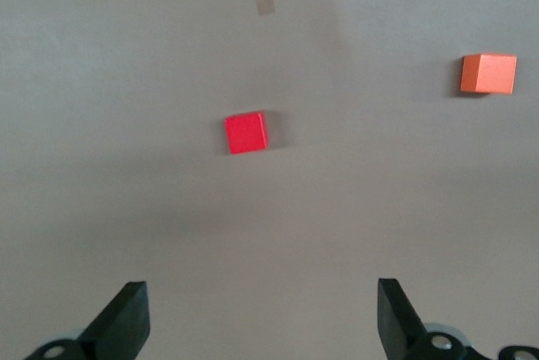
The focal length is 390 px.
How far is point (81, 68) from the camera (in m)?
0.541
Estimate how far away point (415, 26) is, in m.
0.531
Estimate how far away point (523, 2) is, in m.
0.525
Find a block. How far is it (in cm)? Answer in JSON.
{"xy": [488, 73], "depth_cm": 49.7}
